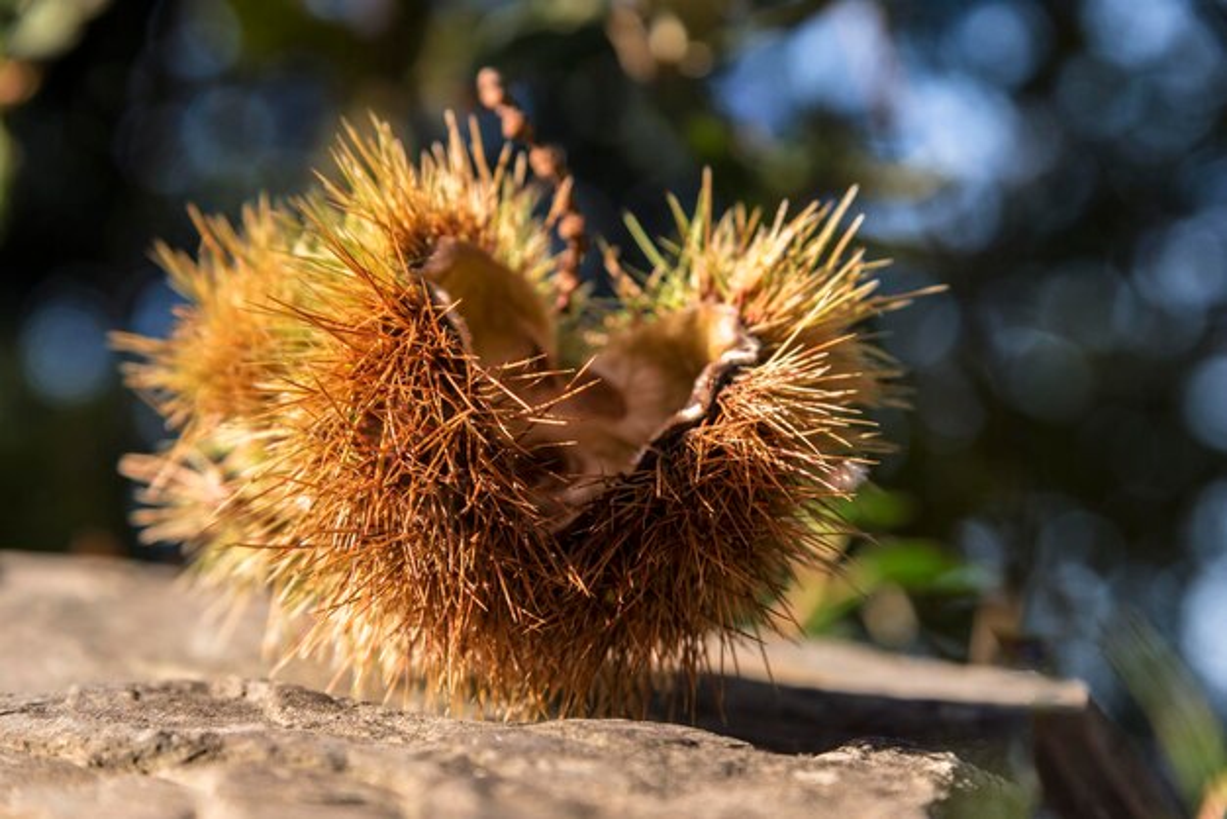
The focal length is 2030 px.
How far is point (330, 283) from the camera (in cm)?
21.0
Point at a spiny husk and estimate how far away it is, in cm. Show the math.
Location: (502, 443)
Edges: (132, 385), (873, 449)
Size in pixels = √((873 − 132)² + (449 − 385)²) = 744 px
Actual size ≈ 7.7 cm
Distance = focal length × actual size / size in pixels = 2030 × 7.7 / 744 = 21.0 cm
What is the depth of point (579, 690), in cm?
21.0
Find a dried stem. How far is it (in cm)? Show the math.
Location: (547, 173)
Edges: (494, 69), (579, 285)
Size in pixels = √((579 − 494)² + (285 − 69)²) = 232 px
Actual size ≈ 2.5 cm
Distance = focal length × actual size / size in pixels = 2030 × 2.5 / 232 = 21.9 cm
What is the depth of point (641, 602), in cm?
20.8
